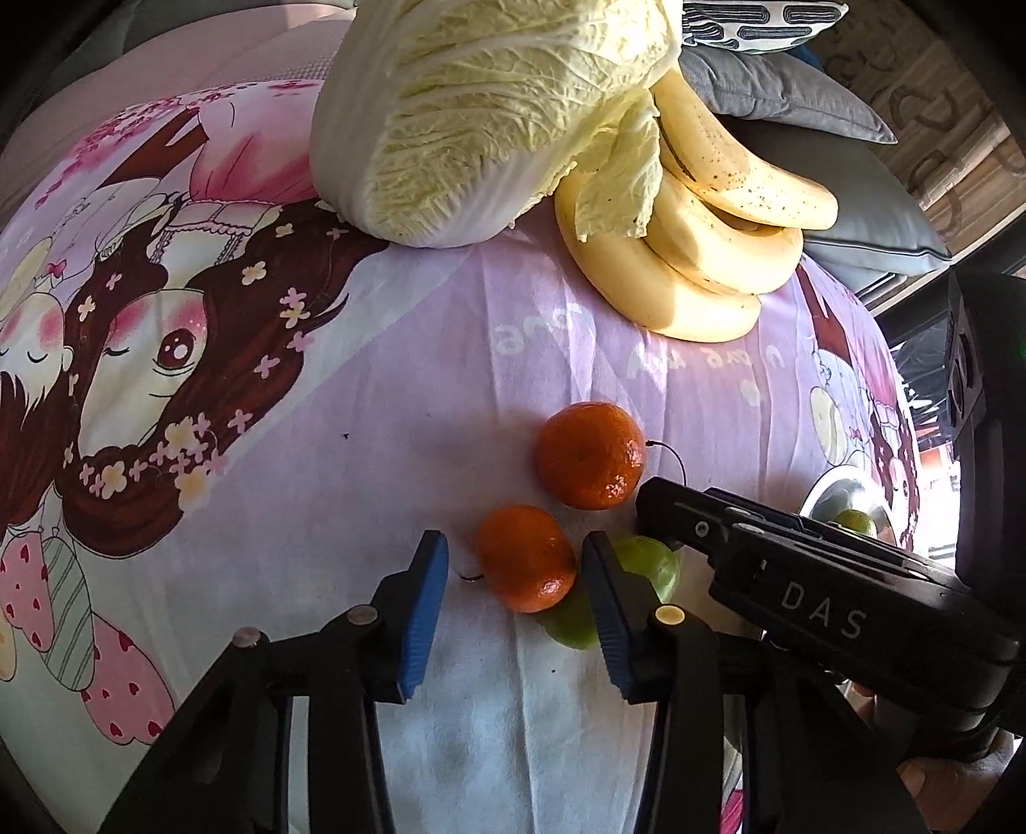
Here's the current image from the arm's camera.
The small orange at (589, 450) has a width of 40 mm.
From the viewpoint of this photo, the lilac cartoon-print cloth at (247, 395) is 127 mm away.
